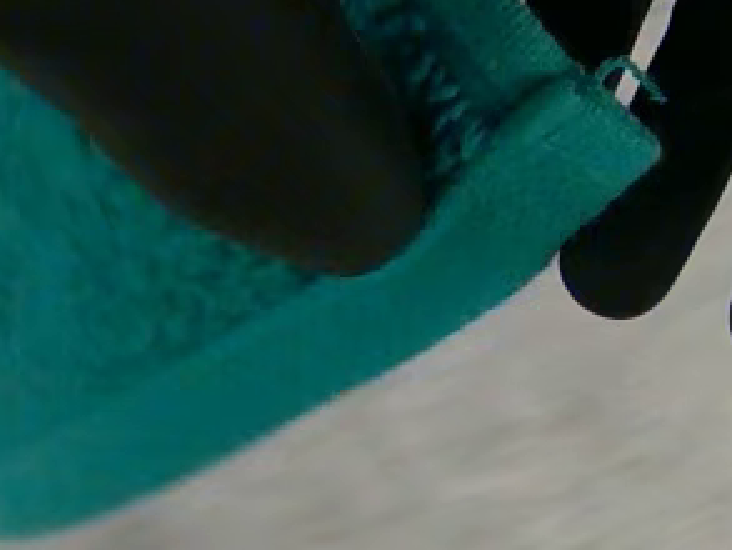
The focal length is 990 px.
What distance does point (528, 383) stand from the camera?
1.765 ft

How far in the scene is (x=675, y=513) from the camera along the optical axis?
0.529 meters

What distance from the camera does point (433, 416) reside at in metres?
0.538

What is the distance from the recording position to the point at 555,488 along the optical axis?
53.2 cm

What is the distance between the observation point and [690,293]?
540 millimetres

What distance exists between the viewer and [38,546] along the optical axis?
53.9 cm

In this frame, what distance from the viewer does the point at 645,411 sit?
535 mm

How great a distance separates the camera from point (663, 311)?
0.540m

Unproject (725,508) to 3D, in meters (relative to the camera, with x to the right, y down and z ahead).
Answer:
(0.203, 0.131, 0.528)

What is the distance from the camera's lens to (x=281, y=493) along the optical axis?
536 mm

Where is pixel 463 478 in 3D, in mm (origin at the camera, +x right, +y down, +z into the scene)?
(54, 112, 534)
